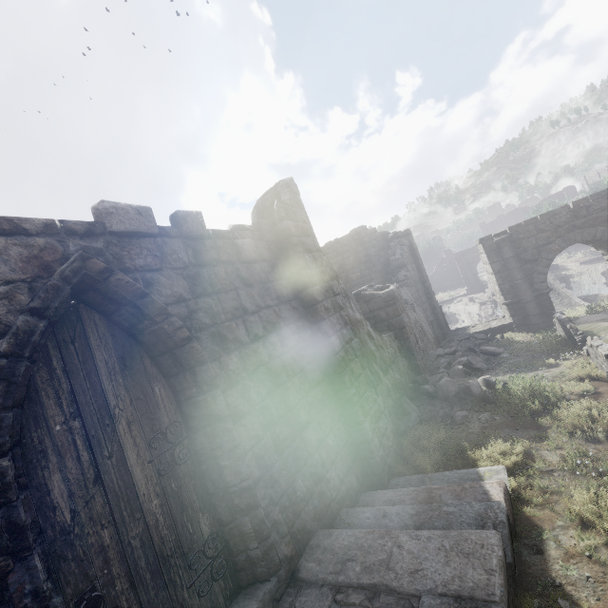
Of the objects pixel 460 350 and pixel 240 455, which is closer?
pixel 240 455

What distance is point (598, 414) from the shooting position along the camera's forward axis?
19.5ft

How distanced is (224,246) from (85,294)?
2.08 m

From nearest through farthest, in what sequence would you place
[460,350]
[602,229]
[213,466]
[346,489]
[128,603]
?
1. [128,603]
2. [213,466]
3. [346,489]
4. [460,350]
5. [602,229]

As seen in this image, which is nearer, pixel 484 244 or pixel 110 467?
pixel 110 467

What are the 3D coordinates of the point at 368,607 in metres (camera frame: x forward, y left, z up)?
(3.14, -0.66, -3.13)

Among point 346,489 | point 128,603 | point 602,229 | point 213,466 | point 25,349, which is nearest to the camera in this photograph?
point 25,349

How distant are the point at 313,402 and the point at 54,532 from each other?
12.0ft

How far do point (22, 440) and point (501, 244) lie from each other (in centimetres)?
1921

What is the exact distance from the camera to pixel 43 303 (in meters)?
2.54

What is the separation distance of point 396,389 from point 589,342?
192 inches

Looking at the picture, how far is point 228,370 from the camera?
159 inches

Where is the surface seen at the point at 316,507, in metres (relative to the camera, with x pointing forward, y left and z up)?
(4.59, -0.19, -3.08)

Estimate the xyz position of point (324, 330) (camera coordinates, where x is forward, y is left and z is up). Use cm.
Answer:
(601, -40, -52)

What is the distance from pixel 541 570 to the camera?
356 centimetres

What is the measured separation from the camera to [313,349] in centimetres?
595

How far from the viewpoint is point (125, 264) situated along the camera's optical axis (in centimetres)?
325

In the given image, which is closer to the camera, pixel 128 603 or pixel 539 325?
pixel 128 603

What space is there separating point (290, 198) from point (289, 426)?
4.67m

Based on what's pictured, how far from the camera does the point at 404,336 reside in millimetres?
10797

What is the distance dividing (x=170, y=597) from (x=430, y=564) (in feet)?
8.84

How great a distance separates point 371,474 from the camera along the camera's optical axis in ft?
19.6

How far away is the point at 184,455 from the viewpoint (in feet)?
11.5
